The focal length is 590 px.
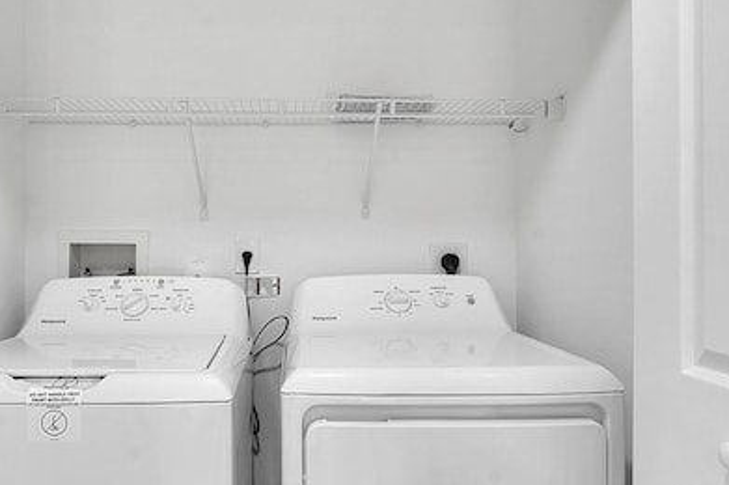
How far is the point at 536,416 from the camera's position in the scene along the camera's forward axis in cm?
132

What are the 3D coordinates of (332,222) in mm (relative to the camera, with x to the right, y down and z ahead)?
(-118, -68, 2080)

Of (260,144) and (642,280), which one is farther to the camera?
(260,144)

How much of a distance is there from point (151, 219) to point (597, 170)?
139cm

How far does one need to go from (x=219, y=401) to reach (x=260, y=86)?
1227 millimetres

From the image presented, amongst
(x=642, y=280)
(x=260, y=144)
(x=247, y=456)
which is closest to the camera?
(x=642, y=280)

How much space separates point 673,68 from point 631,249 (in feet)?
2.21

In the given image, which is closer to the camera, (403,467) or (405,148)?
(403,467)

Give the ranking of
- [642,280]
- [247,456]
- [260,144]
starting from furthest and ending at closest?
[260,144] → [247,456] → [642,280]

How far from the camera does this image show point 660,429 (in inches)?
40.1

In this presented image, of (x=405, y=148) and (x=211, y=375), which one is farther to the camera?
(x=405, y=148)

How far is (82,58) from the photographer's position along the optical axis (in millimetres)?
1951

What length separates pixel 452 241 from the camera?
84.1 inches

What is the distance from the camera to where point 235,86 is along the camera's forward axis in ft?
6.65

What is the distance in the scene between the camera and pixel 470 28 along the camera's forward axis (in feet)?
7.04

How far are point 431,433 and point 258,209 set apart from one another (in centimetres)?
107

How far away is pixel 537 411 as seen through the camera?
131cm

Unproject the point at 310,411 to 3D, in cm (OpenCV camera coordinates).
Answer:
(-12, 35, 124)

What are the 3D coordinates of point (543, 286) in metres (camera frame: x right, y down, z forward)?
(0.56, 0.14, 1.99)

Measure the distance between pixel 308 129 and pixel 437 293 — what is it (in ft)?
2.33

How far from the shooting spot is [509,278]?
2165mm

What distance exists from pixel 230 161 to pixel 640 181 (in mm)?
1340

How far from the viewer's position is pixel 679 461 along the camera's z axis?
979 mm
